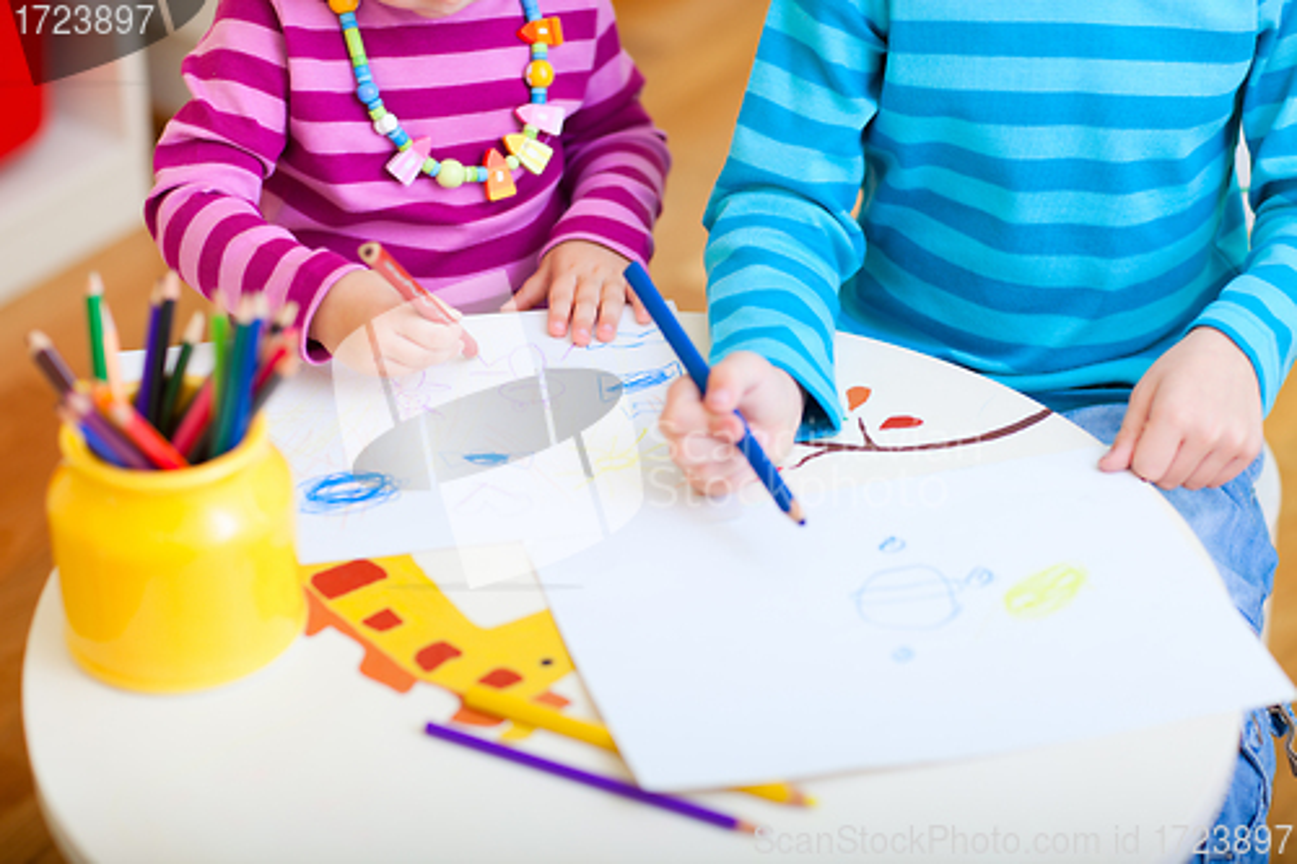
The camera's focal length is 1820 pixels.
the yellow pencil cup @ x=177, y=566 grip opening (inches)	4.4
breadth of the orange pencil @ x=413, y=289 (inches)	0.4
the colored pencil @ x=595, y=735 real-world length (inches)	6.7
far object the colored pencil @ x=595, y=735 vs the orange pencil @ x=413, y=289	orange pencil
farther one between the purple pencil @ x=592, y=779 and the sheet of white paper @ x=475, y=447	sheet of white paper
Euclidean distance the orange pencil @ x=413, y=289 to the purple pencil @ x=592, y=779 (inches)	14.0
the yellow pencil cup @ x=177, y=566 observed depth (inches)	32.0
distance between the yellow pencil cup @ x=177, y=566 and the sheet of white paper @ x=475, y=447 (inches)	9.8
